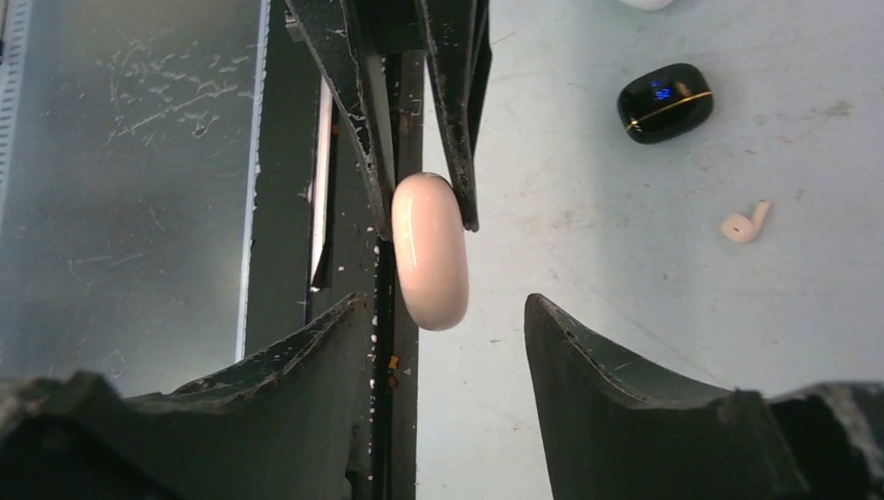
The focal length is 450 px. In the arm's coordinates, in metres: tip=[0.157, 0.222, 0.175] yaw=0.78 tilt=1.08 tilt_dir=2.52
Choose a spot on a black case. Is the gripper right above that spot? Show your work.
Black case: pixel (664, 101)
Where the gripper would land: (443, 304)
Gap right in the image ≈ 0.098 m
Gap up in the image ≈ 0.129 m
Image right, in the arm's axes = (cos(yaw), sin(yaw)) = (cos(0.78), sin(0.78)) = (0.711, 0.703)
Image up, in the arm's axes = (-sin(yaw), cos(yaw)) = (-0.703, 0.711)
Move = gap right × image right + gap up × image up = 0.098 × (0.711, 0.703) + 0.129 × (-0.703, 0.711) = (-0.021, 0.161) m
Target = tip + move = (0.157, 0.222) + (-0.021, 0.161) = (0.136, 0.383) m
Length of the move = √((-0.021)² + 0.161²) = 0.162 m
Lined up (within 0.02 m)? 0.162 ≥ 0.02, so no
